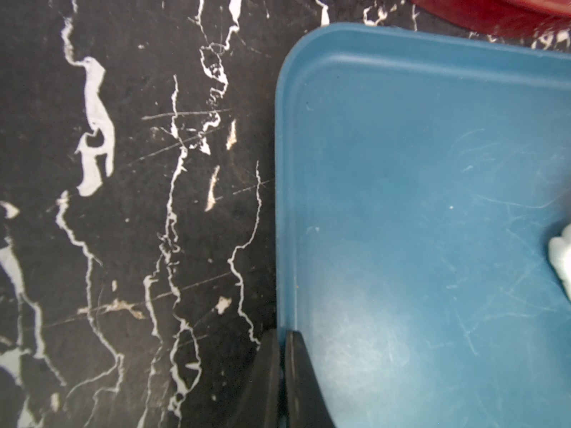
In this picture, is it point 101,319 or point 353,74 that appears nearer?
point 101,319

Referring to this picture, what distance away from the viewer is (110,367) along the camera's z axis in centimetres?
9.2

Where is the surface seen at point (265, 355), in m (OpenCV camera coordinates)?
(-0.006, 0.042, 0.076)

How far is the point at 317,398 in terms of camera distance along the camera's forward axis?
0.065 metres

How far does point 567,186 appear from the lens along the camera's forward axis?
0.425 feet

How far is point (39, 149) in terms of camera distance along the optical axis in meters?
0.091

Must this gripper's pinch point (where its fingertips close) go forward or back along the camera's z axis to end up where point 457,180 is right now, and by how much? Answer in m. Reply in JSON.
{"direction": "forward", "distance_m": 0.022}

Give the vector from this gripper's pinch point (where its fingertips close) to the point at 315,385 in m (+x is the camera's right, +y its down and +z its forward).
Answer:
(0.009, -0.003, -0.027)

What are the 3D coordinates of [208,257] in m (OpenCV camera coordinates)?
(-0.032, 0.017, 0.100)

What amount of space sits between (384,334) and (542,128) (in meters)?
0.135

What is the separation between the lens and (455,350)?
0.364 ft

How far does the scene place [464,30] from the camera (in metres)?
0.129

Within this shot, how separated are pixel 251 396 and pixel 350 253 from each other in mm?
64

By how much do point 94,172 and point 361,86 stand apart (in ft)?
0.397

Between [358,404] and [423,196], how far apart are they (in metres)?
0.091

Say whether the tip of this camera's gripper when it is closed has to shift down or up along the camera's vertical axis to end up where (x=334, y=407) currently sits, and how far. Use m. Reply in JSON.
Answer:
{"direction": "down", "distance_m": 0.027}

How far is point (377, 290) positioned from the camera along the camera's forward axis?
10.7 cm

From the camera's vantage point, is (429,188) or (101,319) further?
(429,188)

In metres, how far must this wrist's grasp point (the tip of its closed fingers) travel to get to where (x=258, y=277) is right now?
0.027

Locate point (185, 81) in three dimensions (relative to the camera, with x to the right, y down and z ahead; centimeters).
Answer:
(-4.3, -5.3, 10.2)

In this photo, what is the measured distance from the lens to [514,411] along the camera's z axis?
0.373 ft

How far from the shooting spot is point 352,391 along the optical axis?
4.03 inches

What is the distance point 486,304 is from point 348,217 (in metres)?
0.078

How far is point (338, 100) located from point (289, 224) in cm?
5.9
